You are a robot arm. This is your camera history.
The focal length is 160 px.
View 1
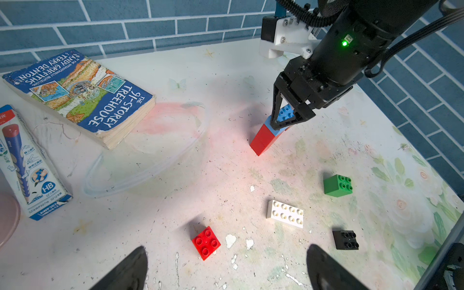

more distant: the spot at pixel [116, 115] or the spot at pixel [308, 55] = the spot at pixel [116, 115]
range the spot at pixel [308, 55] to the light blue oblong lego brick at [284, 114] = 8 cm
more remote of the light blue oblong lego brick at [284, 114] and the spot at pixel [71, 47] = the spot at pixel [71, 47]
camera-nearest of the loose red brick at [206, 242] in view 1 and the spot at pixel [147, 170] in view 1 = the loose red brick at [206, 242] in view 1
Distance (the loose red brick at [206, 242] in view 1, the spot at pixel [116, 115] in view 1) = 26 cm
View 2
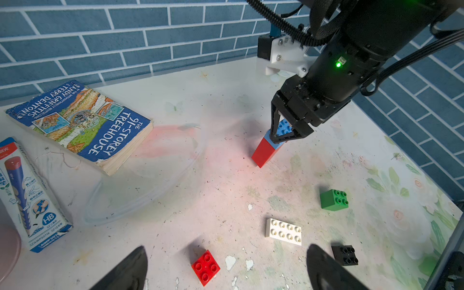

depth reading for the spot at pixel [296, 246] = 31 cm
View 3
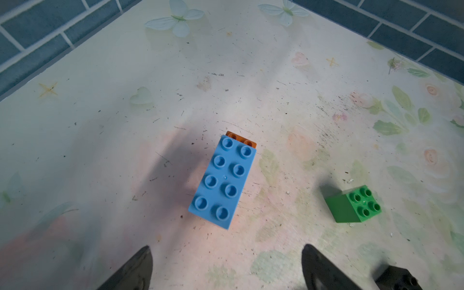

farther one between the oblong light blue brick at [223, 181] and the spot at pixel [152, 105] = the spot at pixel [152, 105]
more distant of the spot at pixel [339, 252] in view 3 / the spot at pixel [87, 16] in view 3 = the spot at pixel [87, 16] in view 3
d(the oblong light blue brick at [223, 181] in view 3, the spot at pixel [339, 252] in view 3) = 19 cm
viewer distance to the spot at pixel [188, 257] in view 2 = 27 cm
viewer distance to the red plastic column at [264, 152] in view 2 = 33 cm
